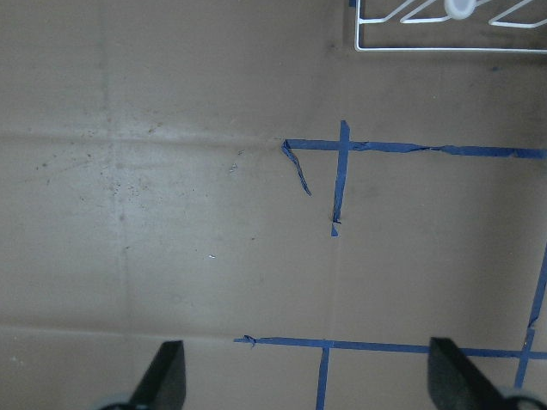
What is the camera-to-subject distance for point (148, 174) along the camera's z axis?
443 millimetres

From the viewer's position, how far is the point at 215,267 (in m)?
0.468

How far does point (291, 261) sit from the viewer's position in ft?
1.513

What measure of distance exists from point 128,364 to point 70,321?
0.297 feet

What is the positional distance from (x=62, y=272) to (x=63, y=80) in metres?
0.223

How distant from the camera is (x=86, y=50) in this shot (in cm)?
41.1

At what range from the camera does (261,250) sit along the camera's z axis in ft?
1.507

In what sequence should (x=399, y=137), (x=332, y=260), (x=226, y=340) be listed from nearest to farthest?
(x=399, y=137) → (x=332, y=260) → (x=226, y=340)

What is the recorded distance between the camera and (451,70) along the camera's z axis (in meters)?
0.400

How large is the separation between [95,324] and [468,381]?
481 mm

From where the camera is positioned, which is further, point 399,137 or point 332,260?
point 332,260

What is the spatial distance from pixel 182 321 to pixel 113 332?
91 mm

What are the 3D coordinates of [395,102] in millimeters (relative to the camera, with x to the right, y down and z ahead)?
(125, -105, 411)

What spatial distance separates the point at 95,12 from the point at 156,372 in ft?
1.310

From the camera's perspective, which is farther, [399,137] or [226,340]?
[226,340]

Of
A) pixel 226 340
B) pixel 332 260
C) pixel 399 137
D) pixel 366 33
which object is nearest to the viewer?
pixel 366 33

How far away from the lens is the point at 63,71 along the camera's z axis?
418 millimetres

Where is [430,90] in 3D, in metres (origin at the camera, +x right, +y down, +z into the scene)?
(0.159, -0.116, 0.406)

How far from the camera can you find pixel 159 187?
446mm

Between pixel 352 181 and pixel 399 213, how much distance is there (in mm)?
64

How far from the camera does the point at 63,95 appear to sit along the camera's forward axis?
16.73 inches

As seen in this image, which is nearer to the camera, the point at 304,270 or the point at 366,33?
the point at 366,33

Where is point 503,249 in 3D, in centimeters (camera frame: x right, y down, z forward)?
(25.7, 5.0, 44.6)
